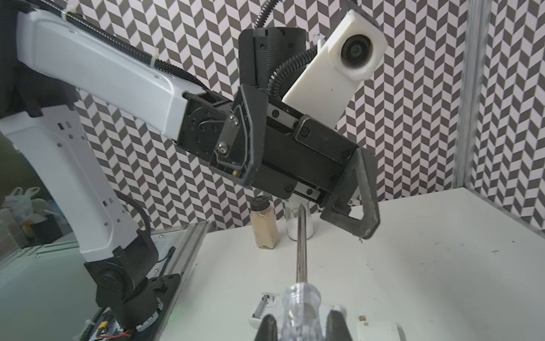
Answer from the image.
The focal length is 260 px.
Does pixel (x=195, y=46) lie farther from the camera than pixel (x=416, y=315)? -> Yes
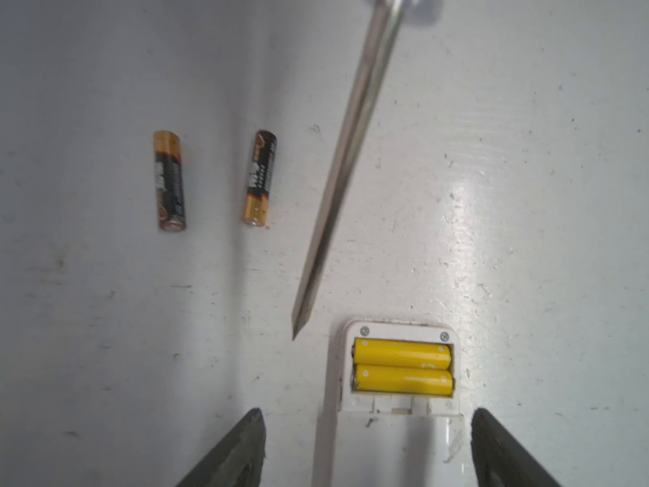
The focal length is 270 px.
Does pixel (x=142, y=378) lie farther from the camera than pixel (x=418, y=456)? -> Yes
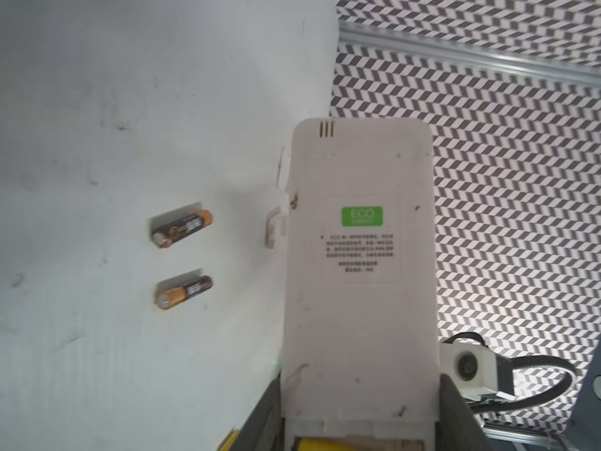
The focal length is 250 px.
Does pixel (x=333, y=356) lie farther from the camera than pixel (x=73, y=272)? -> No
